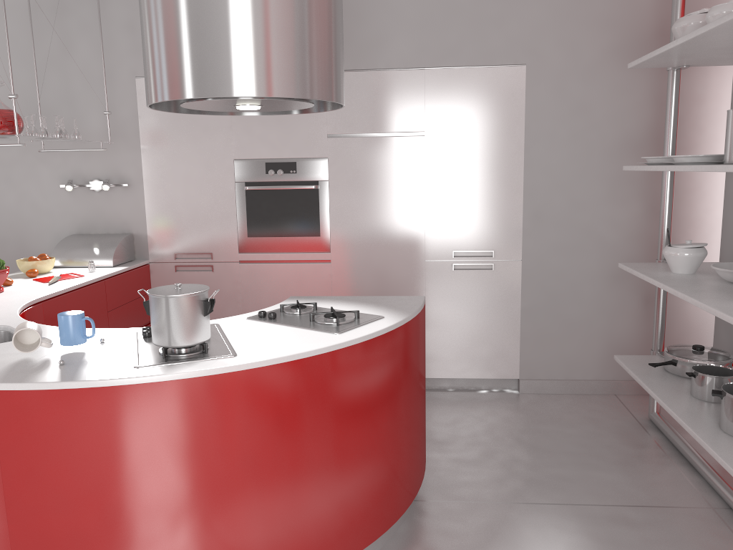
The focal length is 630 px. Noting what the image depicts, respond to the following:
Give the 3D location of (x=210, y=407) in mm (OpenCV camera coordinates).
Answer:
(-457, 386, 1856)

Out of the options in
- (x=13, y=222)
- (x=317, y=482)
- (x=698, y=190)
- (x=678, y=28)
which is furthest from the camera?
(x=13, y=222)

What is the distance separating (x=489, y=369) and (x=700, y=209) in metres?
1.59

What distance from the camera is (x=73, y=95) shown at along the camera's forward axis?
402 centimetres

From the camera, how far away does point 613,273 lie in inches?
154

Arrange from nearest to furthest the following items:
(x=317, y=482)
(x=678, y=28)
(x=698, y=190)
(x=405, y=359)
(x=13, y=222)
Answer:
(x=317, y=482) < (x=405, y=359) < (x=678, y=28) < (x=698, y=190) < (x=13, y=222)

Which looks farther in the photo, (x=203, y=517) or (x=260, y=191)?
(x=260, y=191)

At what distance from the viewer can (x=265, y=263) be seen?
411 centimetres

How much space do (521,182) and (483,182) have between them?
229 mm

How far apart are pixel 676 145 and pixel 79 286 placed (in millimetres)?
3205

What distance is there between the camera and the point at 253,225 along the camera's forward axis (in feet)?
13.3

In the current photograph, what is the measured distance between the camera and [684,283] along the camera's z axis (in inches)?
109

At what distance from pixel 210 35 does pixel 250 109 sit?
377mm

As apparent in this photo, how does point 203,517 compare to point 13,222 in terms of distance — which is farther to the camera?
point 13,222

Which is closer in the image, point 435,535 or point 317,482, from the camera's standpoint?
point 317,482

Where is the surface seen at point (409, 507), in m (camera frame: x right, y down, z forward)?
(0.18, 0.99, 2.70)

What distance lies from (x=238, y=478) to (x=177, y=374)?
1.26ft

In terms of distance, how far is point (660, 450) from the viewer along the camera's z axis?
3.23 m

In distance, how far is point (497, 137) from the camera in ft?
12.6

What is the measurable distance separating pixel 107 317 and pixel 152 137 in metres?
1.19

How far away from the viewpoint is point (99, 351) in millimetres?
2033

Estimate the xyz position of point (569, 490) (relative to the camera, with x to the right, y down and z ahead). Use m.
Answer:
(0.91, 0.97, 2.85)

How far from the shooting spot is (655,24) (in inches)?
144
